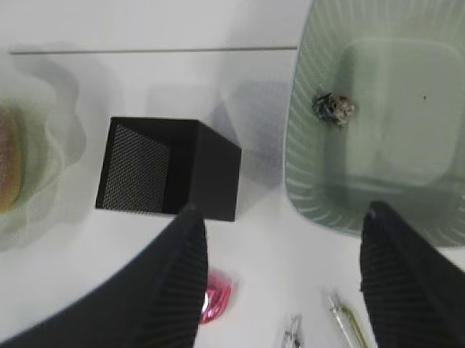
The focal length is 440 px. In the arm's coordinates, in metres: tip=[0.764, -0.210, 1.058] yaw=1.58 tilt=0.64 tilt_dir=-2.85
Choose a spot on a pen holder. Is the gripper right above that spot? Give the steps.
Pen holder: pixel (164, 165)
Spot straight below the gripper: (338, 207)
Error right in the picture ≈ -0.159 m
Error up in the picture ≈ 0.040 m
Picture right, in the arm's axes = (cos(yaw), sin(yaw)) = (cos(1.58), sin(1.58)) = (-0.009, 1.000)
Picture up, in the arm's axes = (-sin(yaw), cos(yaw)) = (-1.000, -0.009)
Move = error right · picture right + error up · picture up = -0.159 · (-0.009, 1.000) + 0.040 · (-1.000, -0.009) = (-0.039, -0.159) m
Goal = tip + move = (0.764, -0.210) + (-0.039, -0.159) = (0.725, -0.369) m
Distance to move = √((-0.039)² + (-0.159)²) = 0.164 m
Lined up (within 0.02 m)? 0.164 ≥ 0.02, so no
